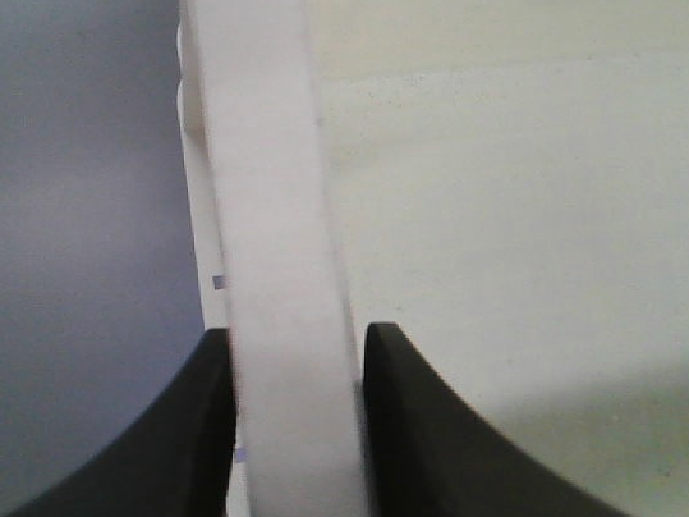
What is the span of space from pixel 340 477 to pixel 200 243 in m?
0.377

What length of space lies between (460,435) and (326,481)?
0.063ft

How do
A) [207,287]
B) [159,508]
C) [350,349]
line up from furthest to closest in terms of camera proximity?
[207,287] > [350,349] > [159,508]

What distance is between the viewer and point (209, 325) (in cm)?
36.4

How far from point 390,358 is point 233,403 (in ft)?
0.086

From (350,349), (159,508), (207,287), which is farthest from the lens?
(207,287)

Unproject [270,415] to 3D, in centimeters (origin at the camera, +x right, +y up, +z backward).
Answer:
(-1.0, -2.1, -8.9)

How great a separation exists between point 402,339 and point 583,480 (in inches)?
8.63

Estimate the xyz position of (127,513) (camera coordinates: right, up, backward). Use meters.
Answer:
(-0.022, -0.025, -0.064)

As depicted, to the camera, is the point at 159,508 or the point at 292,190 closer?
the point at 159,508

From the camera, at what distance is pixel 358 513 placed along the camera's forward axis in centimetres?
8.8

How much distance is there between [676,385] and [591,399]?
0.152 ft

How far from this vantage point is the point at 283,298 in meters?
0.091

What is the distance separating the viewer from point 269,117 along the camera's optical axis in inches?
3.68

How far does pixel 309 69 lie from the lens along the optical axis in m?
0.095

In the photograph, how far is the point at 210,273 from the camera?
443 millimetres

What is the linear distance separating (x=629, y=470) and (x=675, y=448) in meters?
0.026

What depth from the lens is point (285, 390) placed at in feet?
0.293

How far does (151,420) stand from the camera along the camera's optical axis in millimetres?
85

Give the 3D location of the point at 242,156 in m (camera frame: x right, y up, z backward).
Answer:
(-0.015, 0.015, -0.093)

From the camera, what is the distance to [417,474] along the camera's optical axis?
0.084m

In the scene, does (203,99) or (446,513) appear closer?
(446,513)
